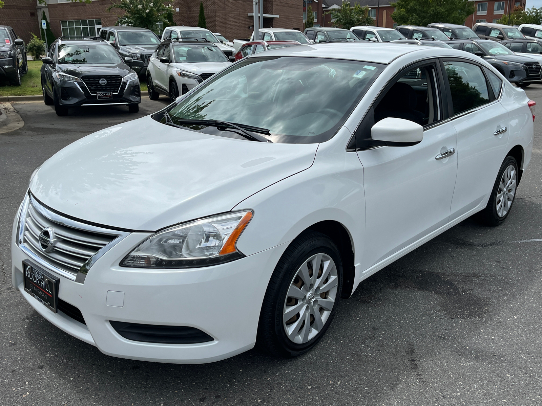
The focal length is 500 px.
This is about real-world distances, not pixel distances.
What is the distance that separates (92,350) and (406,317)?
2009 mm

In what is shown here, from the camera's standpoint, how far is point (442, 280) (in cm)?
394

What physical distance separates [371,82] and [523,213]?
313 centimetres

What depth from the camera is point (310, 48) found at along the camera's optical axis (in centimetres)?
412

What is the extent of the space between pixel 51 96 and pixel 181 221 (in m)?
10.8

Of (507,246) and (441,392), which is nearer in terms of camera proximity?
(441,392)

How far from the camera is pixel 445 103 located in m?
3.92

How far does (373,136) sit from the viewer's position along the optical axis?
3039 millimetres

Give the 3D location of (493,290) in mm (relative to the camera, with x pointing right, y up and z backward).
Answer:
(1672, -657, -3795)

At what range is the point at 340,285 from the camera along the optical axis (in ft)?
10.2

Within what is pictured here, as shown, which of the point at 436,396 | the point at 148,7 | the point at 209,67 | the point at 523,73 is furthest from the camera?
the point at 148,7

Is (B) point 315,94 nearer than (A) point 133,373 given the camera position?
No

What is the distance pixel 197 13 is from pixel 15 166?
3934 centimetres

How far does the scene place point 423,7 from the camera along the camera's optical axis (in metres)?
42.8

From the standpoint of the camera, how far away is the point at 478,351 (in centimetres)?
303

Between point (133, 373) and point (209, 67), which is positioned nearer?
point (133, 373)

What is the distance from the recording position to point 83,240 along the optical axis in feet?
8.04

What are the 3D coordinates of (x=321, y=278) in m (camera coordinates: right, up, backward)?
(0.29, -0.44, -2.92)

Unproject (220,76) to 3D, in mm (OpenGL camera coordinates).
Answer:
(-436, 1084, -4305)

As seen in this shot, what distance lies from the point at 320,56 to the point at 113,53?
402 inches

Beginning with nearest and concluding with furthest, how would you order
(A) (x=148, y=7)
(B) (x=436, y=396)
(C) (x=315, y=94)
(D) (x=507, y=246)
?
1. (B) (x=436, y=396)
2. (C) (x=315, y=94)
3. (D) (x=507, y=246)
4. (A) (x=148, y=7)

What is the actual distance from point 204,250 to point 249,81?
1.93 m

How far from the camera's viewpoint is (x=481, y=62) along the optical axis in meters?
4.62
